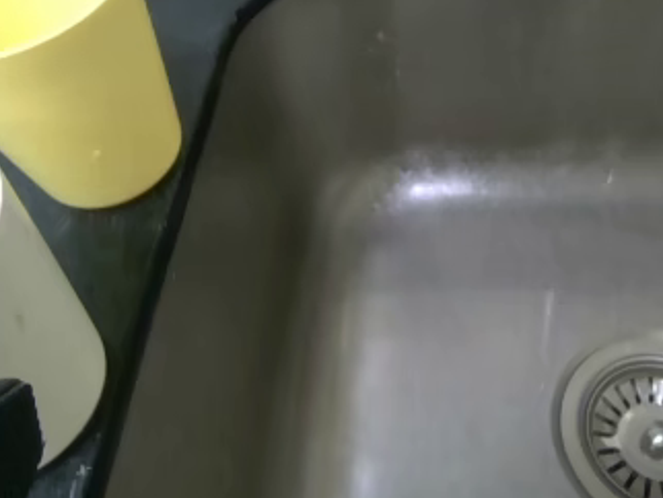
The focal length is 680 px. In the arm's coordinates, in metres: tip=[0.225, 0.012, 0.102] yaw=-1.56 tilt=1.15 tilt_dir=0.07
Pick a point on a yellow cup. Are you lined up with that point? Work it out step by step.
Yellow cup: at (46, 54)
Spot straight below the gripper: below the image
Gap right in the image ~ -0.100 m
Gap up in the image ~ 0.115 m
Image right, in the arm's axes = (cos(yaw), sin(yaw)) = (cos(-1.56), sin(-1.56)) = (0.011, -1.000)
Image up, in the arm's axes = (-sin(yaw), cos(yaw)) = (1.000, 0.011)
Move = gap right * image right + gap up * image up = -0.100 * (0.011, -1.000) + 0.115 * (1.000, 0.011) = (0.114, 0.101) m
New position = tip + move = (0.225, 0.012) + (0.114, 0.101) = (0.339, 0.113) m
Length of the move = sqrt(0.114**2 + 0.101**2) = 0.152 m
Lined up (within 0.02 m)? 0.152 >= 0.02, so no
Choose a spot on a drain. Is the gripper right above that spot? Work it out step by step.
Drain: at (649, 420)
Spot straight below the gripper: below the image
Gap right in the image ~ 0.119 m
Gap up in the image ~ 0.097 m
Image right, in the arm's axes = (cos(yaw), sin(yaw)) = (cos(-1.56), sin(-1.56)) = (0.011, -1.000)
Image up, in the arm's axes = (-sin(yaw), cos(yaw)) = (1.000, 0.011)
Move = gap right * image right + gap up * image up = 0.119 * (0.011, -1.000) + 0.097 * (1.000, 0.011) = (0.098, -0.118) m
New position = tip + move = (0.225, 0.012) + (0.098, -0.118) = (0.323, -0.106) m
Length of the move = sqrt(0.098**2 + (-0.118)**2) = 0.153 m
Lined up (within 0.02 m)? 0.153 >= 0.02, so no
